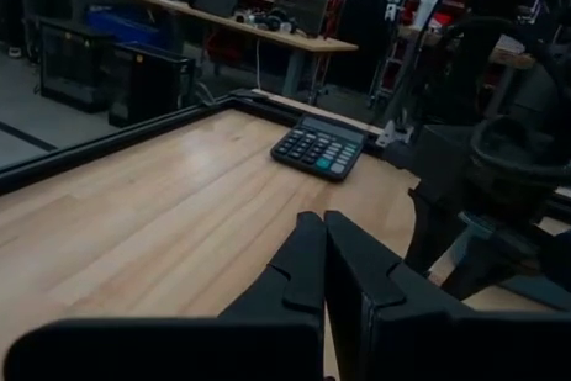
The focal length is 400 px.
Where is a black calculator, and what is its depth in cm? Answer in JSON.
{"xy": [321, 147], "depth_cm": 62.0}
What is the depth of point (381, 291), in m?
0.063
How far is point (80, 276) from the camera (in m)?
0.313
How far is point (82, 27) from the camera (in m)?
2.775
